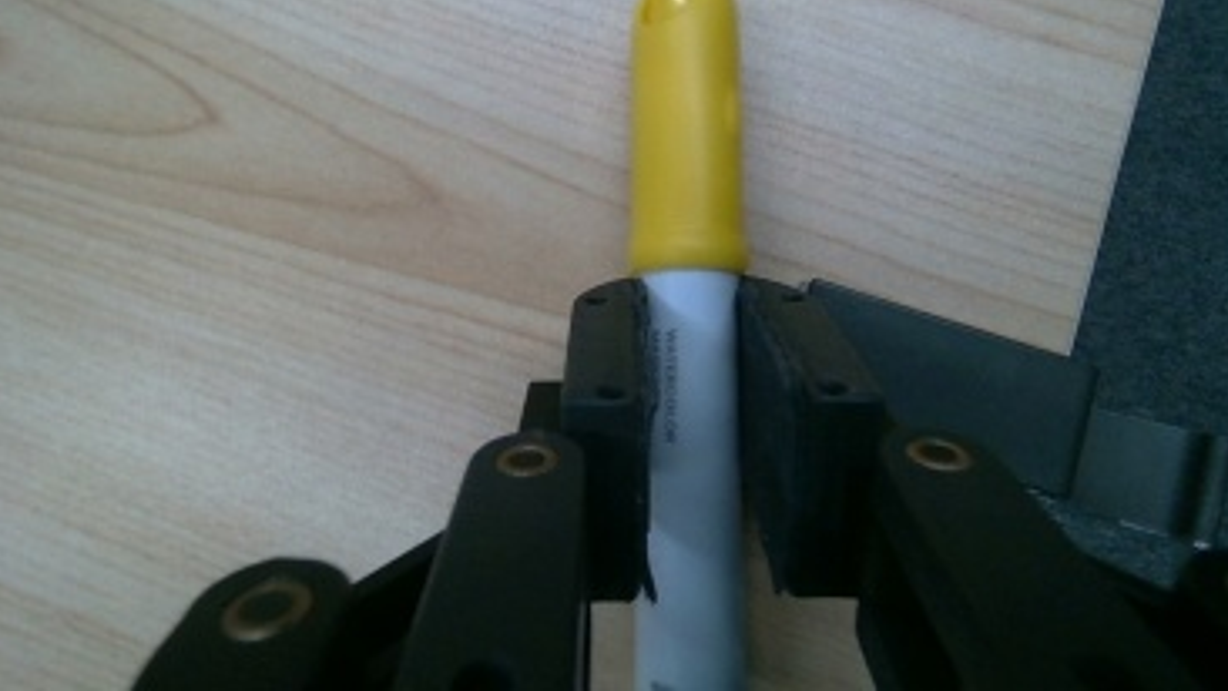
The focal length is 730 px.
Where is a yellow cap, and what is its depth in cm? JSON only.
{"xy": [689, 102], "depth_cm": 8.9}
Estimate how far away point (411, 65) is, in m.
0.121
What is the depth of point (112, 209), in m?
0.118
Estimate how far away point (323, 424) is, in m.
0.113
